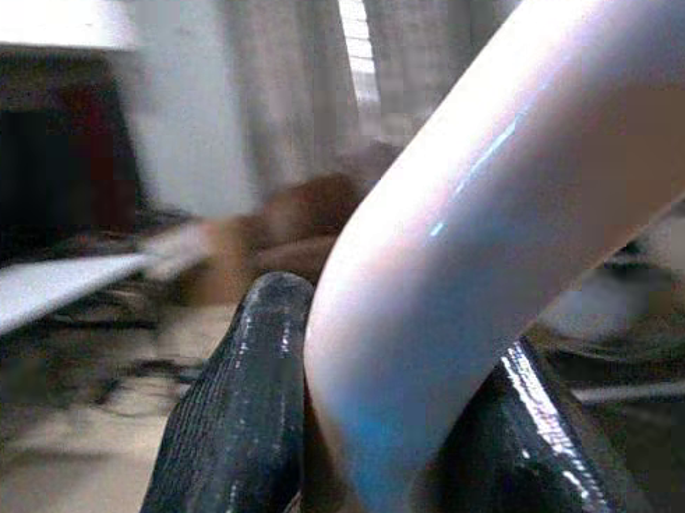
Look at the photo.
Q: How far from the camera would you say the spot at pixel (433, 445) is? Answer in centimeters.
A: 6.5
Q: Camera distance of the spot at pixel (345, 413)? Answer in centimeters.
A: 6.5
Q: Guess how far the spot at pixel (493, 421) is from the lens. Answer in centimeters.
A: 6.4
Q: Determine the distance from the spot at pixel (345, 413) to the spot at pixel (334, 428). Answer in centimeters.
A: 0.3
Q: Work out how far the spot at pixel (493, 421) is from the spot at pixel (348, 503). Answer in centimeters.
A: 2.1
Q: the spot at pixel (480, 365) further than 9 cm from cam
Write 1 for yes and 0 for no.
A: 0
